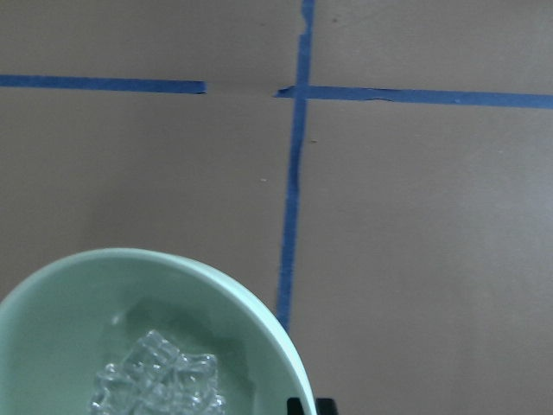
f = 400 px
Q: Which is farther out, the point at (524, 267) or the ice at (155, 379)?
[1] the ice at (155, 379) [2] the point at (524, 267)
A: [2]
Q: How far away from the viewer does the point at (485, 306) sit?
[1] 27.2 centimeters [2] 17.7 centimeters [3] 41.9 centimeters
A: [1]
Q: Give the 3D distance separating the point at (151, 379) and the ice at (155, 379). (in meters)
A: 0.002 meters.
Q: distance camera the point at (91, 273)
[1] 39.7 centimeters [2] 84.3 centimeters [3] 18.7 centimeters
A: [3]
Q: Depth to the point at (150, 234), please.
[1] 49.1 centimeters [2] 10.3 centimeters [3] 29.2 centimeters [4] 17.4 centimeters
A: [3]
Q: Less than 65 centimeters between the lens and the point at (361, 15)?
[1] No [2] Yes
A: [2]
